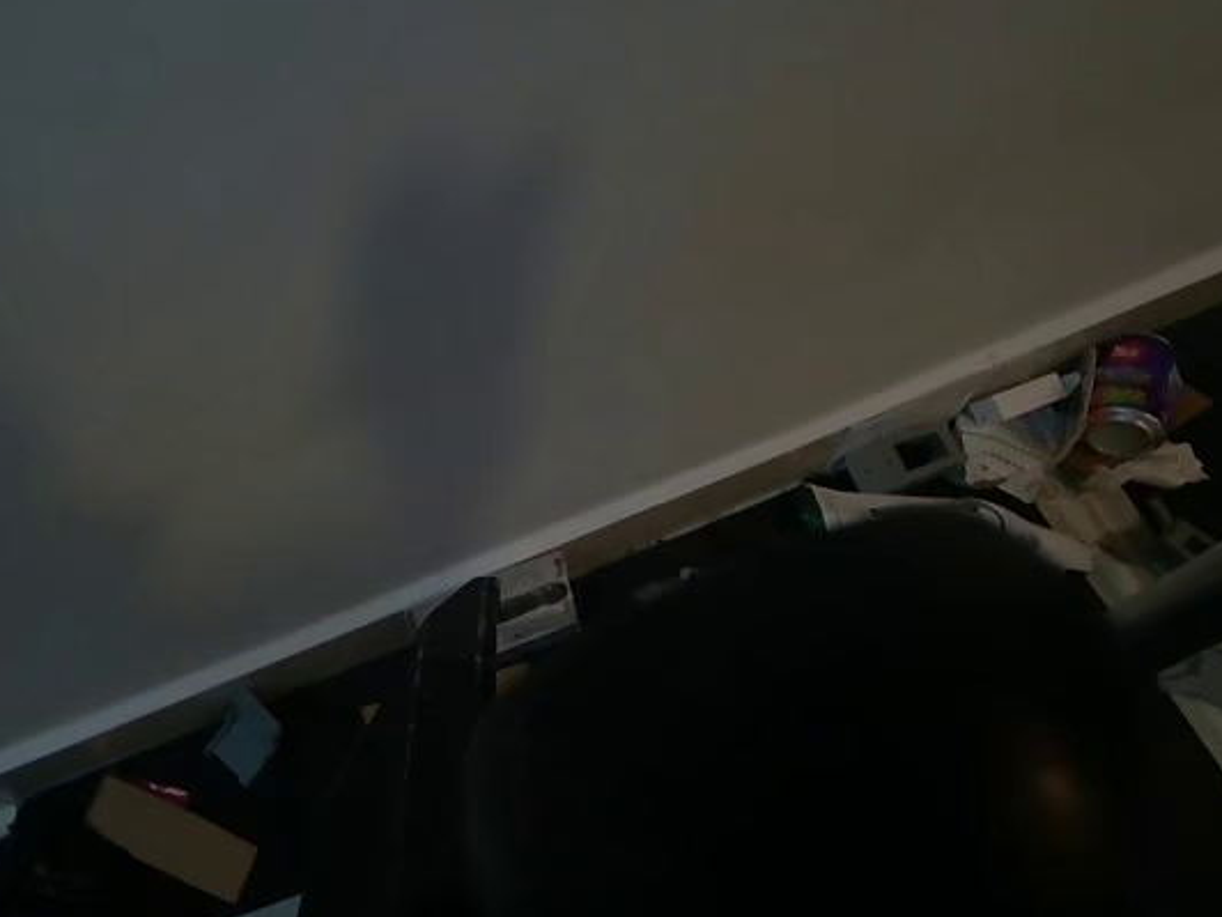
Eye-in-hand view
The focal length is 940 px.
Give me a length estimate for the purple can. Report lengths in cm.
9.8 centimeters or so.
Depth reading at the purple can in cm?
Close to 69.9 centimeters.
